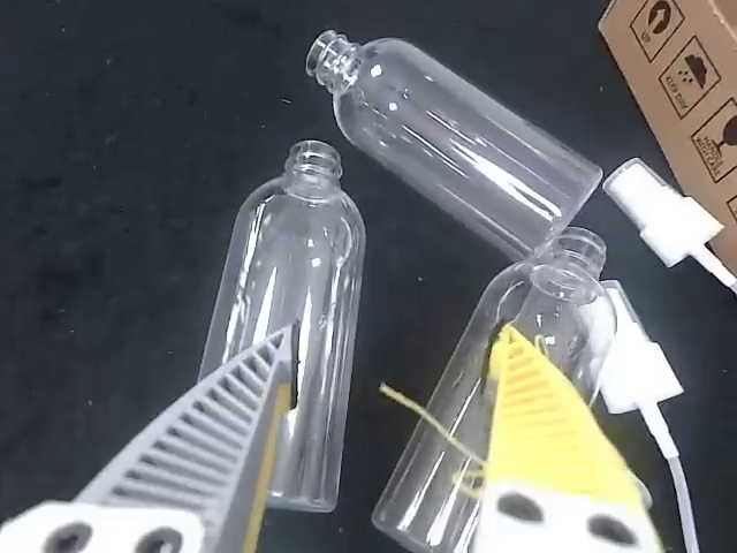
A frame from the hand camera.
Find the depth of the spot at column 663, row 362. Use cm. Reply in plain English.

In this image, the depth of the spot at column 663, row 362 is roughly 17.3cm.

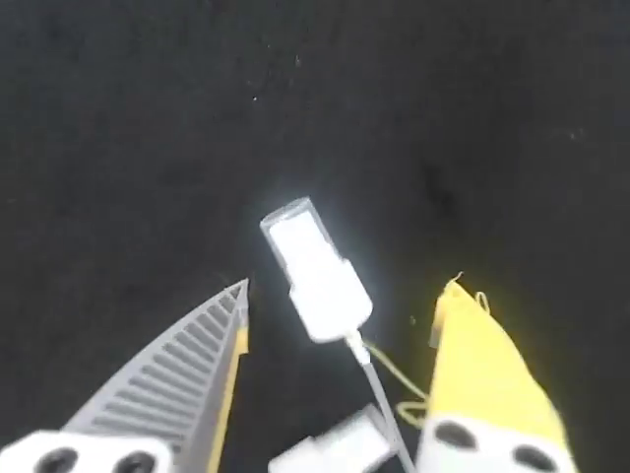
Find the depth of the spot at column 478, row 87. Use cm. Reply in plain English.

In this image, the depth of the spot at column 478, row 87 is roughly 15.1cm.

